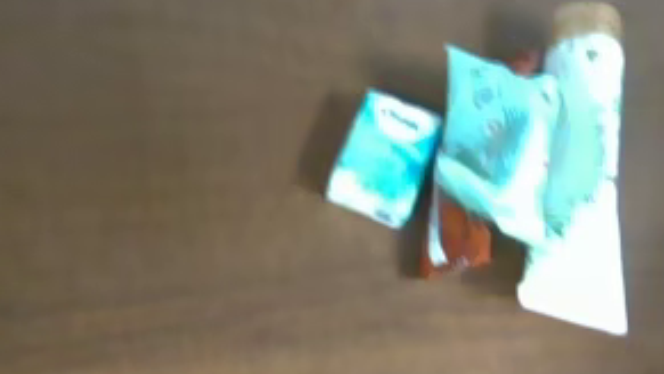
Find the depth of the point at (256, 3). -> 54.5 cm
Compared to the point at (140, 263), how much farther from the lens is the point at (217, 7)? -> 9.5 cm
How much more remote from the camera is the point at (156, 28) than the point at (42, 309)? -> 10.3 cm
